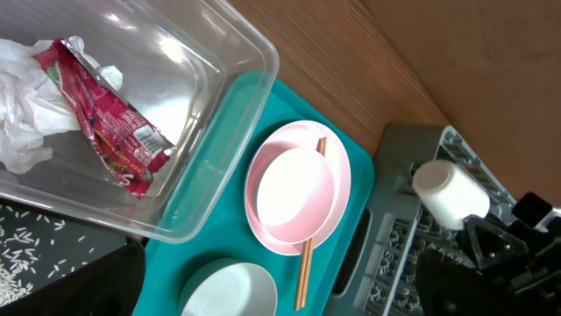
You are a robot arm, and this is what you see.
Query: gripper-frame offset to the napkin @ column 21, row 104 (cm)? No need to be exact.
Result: left 19 / up 2 / forward 14
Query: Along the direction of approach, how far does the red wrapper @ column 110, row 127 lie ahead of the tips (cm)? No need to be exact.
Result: 16
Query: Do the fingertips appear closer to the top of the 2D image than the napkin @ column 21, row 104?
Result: no
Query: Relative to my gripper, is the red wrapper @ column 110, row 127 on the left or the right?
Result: left
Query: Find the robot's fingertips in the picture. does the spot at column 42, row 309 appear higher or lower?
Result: lower
